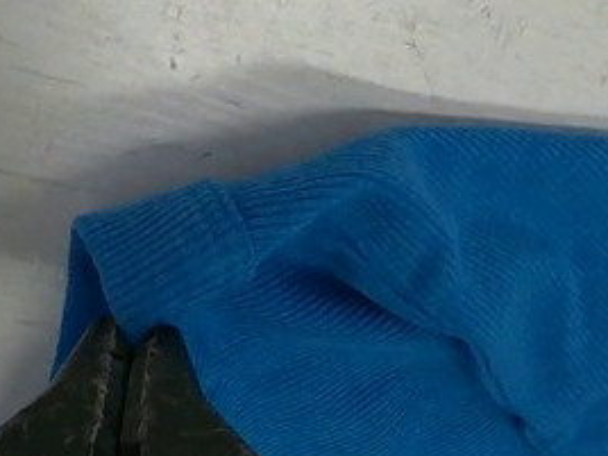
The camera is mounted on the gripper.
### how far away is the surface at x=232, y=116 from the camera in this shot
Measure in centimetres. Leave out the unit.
16.1

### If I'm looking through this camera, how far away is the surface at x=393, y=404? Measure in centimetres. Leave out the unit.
19.9

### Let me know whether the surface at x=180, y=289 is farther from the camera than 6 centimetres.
yes

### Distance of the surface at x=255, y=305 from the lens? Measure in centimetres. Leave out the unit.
16.9

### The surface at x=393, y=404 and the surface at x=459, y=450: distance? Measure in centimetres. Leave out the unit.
2.4

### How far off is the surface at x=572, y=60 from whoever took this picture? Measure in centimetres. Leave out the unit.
17.9

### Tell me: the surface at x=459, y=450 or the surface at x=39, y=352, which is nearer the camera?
surface at x=39, y=352

